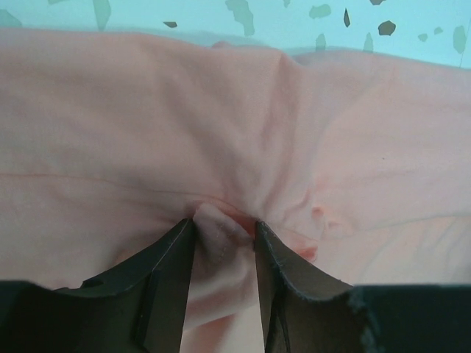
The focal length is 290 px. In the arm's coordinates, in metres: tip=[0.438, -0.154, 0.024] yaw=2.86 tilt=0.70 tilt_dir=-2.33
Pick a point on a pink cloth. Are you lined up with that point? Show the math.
Pink cloth: at (135, 134)
Where the gripper would land if lowered vertically: (222, 223)
Gap right in the image ≈ -0.040 m
Gap up in the image ≈ 0.048 m
Image right, in the arm's axes = (cos(yaw), sin(yaw)) = (cos(2.86), sin(2.86)) = (-0.961, 0.278)
Image up, in the arm's axes = (-sin(yaw), cos(yaw)) = (-0.278, -0.961)
Move = gap right · image right + gap up · image up = -0.040 · (-0.961, 0.278) + 0.048 · (-0.278, -0.961) = (0.025, -0.057) m
Goal = tip + move = (0.438, -0.154) + (0.025, -0.057) = (0.463, -0.211) m
Distance to move = √(0.025² + (-0.057)²) = 0.062 m
Lined up (within 0.02 m)? 0.062 ≥ 0.02, so no
